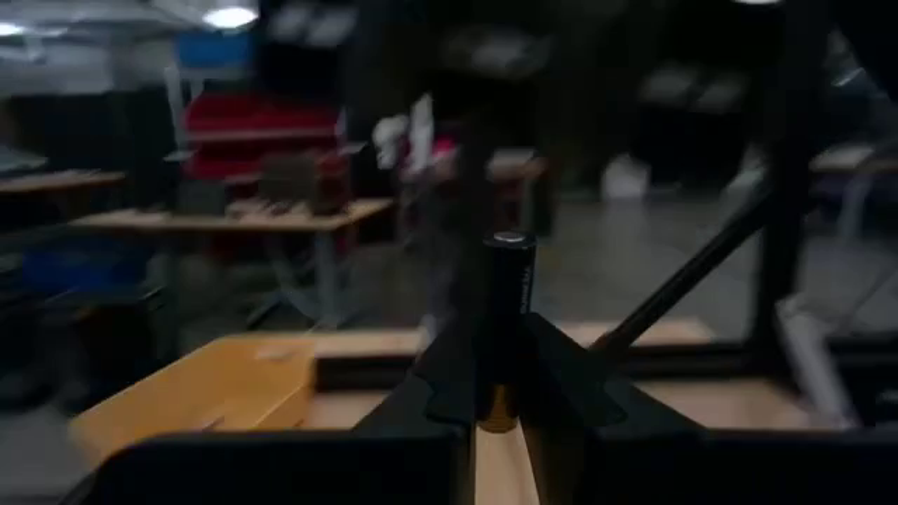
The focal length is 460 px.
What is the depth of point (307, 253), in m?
3.069
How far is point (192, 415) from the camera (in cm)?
51.1
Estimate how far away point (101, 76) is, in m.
3.605
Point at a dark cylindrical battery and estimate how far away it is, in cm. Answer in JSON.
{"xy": [510, 246], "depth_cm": 8.4}
